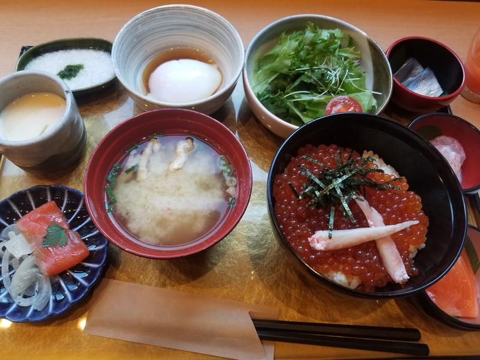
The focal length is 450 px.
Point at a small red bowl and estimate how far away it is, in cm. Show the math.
Position in the image: (142, 133)
Opposite edges: (86, 199), (244, 149)
Apparent span = √((244 - 86)² + (199 - 149)²) = 166 px
Real span ≈ 11.7 cm
Depth = focal length · real span / apparent span = 450 · 11.7 / 166 = 31.7 cm
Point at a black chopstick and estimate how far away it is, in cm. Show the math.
Position in the image: (339, 329)
Opposite edges: (254, 323), (420, 335)
Apparent span = √((420 - 254)² + (335 - 323)²) = 166 px
Real span ≈ 11.4 cm
Depth = focal length · real span / apparent span = 450 · 11.4 / 166 = 30.9 cm
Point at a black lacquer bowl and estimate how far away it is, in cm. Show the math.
Position in the image: (409, 167)
Opposite edges: (314, 120), (459, 251)
Apparent span = √((459 - 314)² + (251 - 120)²) = 195 px
Real span ≈ 13.4 cm
Depth = focal length · real span / apparent span = 450 · 13.4 / 195 = 30.9 cm
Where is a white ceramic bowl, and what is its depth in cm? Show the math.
Position in the image: (299, 22)
Opposite edges: (243, 71), (386, 57)
Apparent span = √((386 - 243)² + (71 - 57)²) = 144 px
Real span ≈ 12.4 cm
Depth = focal length · real span / apparent span = 450 · 12.4 / 144 = 38.8 cm
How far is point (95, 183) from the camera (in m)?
0.306
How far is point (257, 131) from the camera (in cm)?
39.1
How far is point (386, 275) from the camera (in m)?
0.280
